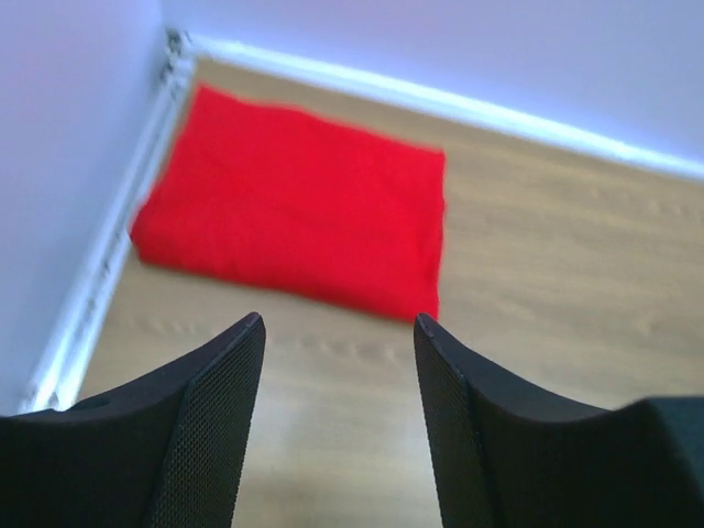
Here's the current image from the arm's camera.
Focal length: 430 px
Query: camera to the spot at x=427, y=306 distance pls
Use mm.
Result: 410 millimeters
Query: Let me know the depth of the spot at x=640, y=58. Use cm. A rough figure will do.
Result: 48 centimeters
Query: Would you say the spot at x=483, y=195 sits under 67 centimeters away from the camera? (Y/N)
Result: Y
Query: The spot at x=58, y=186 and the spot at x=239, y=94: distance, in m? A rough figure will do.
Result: 0.22 meters
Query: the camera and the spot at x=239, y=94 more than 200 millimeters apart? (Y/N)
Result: Y
